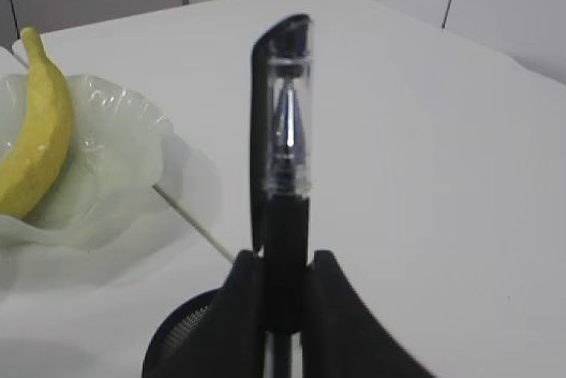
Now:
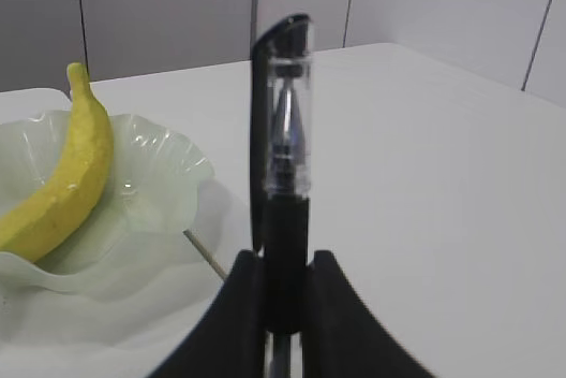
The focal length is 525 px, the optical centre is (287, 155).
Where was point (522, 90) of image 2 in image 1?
[443, 28]
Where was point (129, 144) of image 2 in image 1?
[86, 102]
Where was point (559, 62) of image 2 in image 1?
[475, 3]
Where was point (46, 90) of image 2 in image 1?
out of view
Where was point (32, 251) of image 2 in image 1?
[18, 211]
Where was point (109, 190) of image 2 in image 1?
[73, 147]
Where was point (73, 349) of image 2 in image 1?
[68, 291]
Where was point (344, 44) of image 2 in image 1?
out of view
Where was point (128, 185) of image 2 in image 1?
[91, 142]
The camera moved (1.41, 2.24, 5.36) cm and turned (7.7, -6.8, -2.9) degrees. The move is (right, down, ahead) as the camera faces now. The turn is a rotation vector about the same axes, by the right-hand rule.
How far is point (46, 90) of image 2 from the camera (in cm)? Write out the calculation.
Same point in image 1: out of view, so can't triangulate
Depth ≈ 67.4 cm
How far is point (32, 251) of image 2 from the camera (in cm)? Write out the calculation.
Same point in image 1: (18, 211)
Lens distortion: small
With the camera's turn undone = (18, 211) rotated by (-7.7, 6.8, 2.9) degrees = (84, 267)
Parallax in x = 84 − 32 = 52 px
Pixels from centre = 84 − 287 = -203 px
Depth = (focal length × move right − pixels from centre × move ahead) / parallax = (525 × 1.41 − (-203) × 5.36) / 52 = (740.25 − (-1088.08)) / 52 = 1828.33 / 52 = 35.2 cm
